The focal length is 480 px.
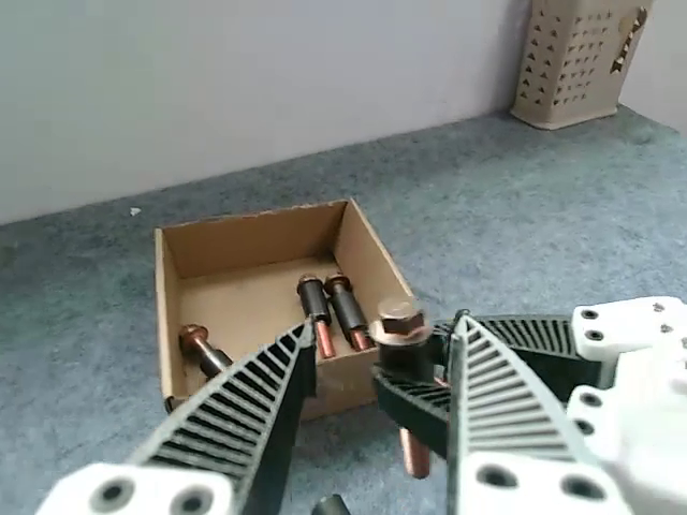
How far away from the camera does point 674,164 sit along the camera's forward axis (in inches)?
22.19

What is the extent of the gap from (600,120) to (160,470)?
2.382ft

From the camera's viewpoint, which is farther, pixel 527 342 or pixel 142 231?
pixel 142 231

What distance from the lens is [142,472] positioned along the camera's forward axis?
7.5cm

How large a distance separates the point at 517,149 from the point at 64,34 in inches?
18.76

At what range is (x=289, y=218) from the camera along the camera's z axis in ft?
1.260

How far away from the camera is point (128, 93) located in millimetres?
434

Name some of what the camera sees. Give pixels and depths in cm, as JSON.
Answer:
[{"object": "plain pale wall", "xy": [269, 75], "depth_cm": 48.7}, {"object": "beige perforated bin", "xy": [574, 59], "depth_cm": 58.0}]

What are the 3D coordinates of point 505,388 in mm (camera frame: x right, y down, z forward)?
(32, 26, 97)

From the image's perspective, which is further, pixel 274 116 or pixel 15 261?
pixel 274 116

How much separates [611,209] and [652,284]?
0.367 ft

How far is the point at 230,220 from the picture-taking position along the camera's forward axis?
37.0 centimetres

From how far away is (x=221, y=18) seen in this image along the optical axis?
1.428 ft

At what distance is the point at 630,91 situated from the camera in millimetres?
770

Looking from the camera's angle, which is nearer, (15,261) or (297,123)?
(15,261)

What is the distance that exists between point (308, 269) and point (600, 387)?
0.911 ft

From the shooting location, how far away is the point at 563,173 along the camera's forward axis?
0.541 m

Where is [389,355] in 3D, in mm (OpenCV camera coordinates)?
(15, 31, 154)
